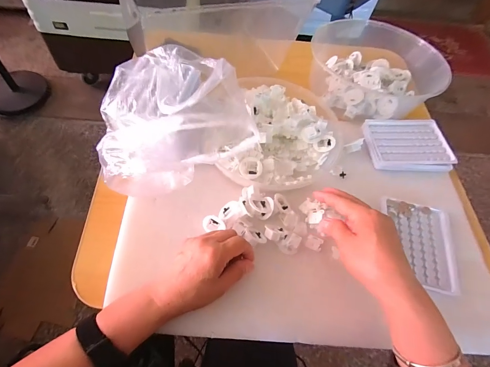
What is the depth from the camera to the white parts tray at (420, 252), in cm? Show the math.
Edge pixels: (406, 201), (455, 295)
Actual span across the view ≈ 14.6 cm
Span in the image = √((455 − 406)² + (295 − 201)²) = 106 px
Focal length ≈ 280 px
Distance from the camera = focal length × actual span / span in the image = 280 × 14.6 / 106 = 38.6 cm
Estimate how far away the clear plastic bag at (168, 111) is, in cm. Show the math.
Edge pixels: (100, 139), (259, 138)
Actual span across the view ≈ 21.4 cm
Span in the image = √((259 − 100)² + (139 − 138)²) = 159 px
Distance from the camera = focal length × actual span / span in the image = 280 × 21.4 / 159 = 37.7 cm
